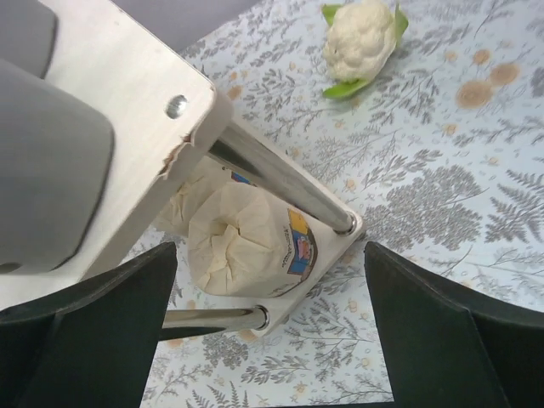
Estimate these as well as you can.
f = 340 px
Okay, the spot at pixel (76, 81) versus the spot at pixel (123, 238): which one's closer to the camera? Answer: In this photo, of the spot at pixel (76, 81) and the spot at pixel (123, 238), the one closer to the camera is the spot at pixel (123, 238).
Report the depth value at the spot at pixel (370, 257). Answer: The spot at pixel (370, 257) has a depth from the camera of 5.5 inches.
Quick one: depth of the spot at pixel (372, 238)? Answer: From the lens, the spot at pixel (372, 238) is about 17.4 inches away.
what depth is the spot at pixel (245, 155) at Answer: The camera is separated from the spot at pixel (245, 155) by 7.8 inches.
